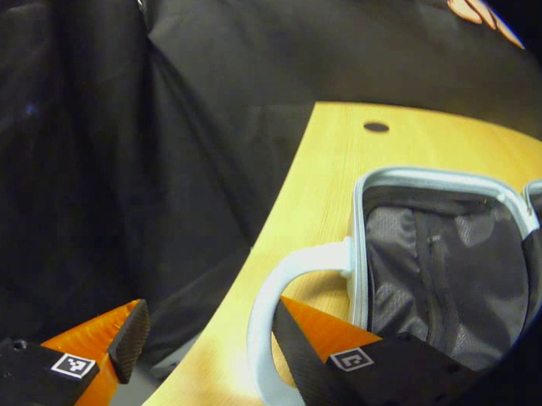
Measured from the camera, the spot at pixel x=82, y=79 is 33.7 centimetres away.
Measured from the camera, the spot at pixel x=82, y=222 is 40.6 centimetres away.
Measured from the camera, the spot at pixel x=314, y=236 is 25.2 centimetres away.
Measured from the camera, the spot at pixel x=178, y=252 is 64.0 centimetres away.
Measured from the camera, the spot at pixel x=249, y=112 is 60.6 centimetres away.
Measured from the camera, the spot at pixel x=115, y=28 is 35.2 centimetres away.
